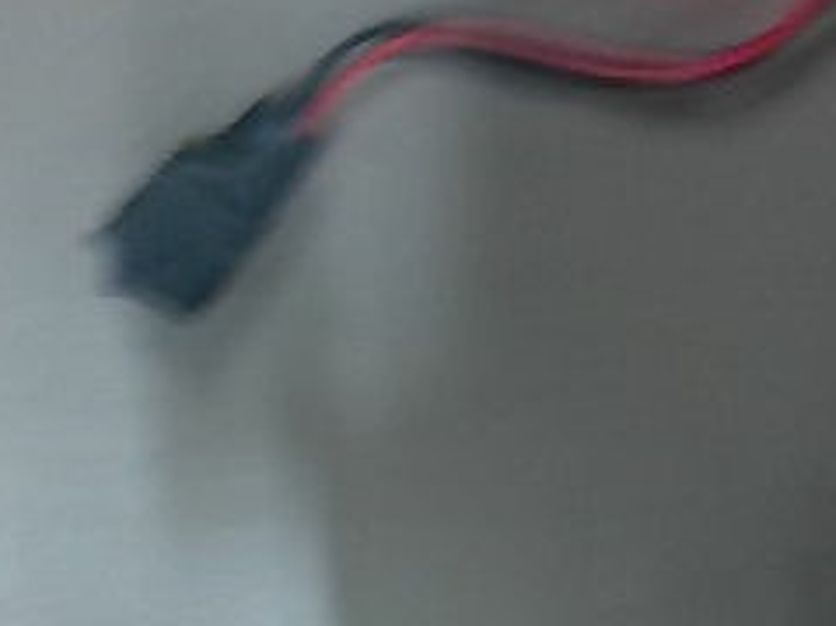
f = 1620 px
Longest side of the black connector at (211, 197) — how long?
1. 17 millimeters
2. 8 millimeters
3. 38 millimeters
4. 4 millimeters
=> 3.
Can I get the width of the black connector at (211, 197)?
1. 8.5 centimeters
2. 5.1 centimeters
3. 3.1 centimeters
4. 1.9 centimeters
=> 4.
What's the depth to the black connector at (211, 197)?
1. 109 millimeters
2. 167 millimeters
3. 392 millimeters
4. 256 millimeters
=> 4.
